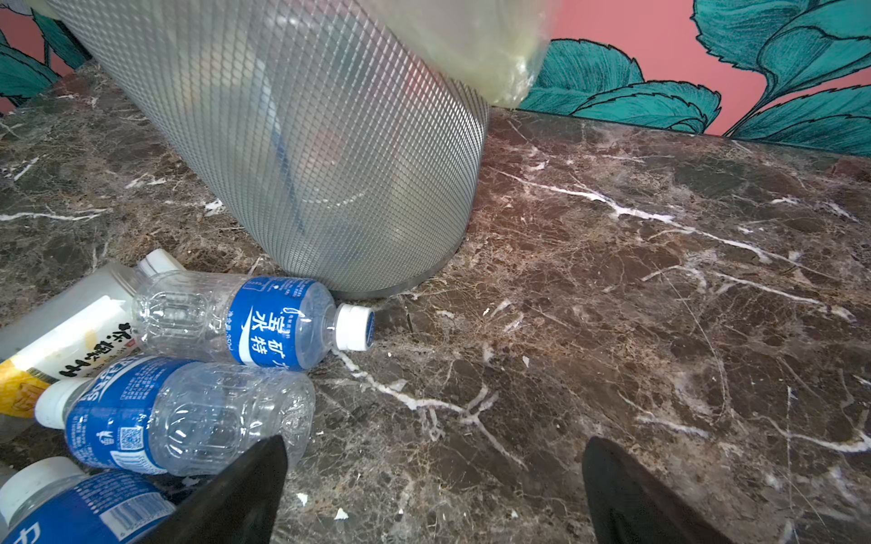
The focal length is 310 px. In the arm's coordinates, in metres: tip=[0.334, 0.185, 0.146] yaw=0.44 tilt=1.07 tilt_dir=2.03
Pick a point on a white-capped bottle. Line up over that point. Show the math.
White-capped bottle: at (74, 335)
Going straight down, the gripper lands at: (436, 481)
Offset right in the picture ~ -0.247 m
Offset up in the picture ~ 0.080 m
Picture right, in the arm's axes = (cos(yaw), sin(yaw)) = (cos(0.44), sin(0.44)) = (0.905, 0.426)
Picture up, in the arm's axes = (-sin(yaw), cos(yaw)) = (-0.426, 0.905)
Move = offset right * picture right + offset up * picture up = -0.247 * (0.905, 0.426) + 0.080 * (-0.426, 0.905) = (-0.258, -0.033) m
Target = tip + move = (0.334, 0.185) + (-0.258, -0.033) = (0.076, 0.152) m
Length of the move = sqrt((-0.258)**2 + (-0.033)**2) = 0.260 m
Lined up to begin with (within 0.02 m)? 0.260 >= 0.02, so no
